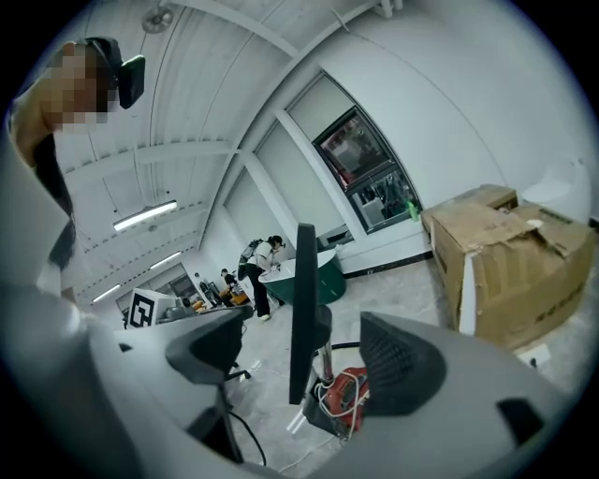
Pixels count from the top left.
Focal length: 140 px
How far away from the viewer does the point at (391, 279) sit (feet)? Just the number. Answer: 4.5
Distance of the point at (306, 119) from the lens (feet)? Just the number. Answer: 5.1
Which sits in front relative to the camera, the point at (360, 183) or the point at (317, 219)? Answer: point at (360, 183)
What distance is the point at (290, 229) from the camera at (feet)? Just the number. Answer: 7.4
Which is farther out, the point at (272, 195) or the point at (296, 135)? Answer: point at (272, 195)
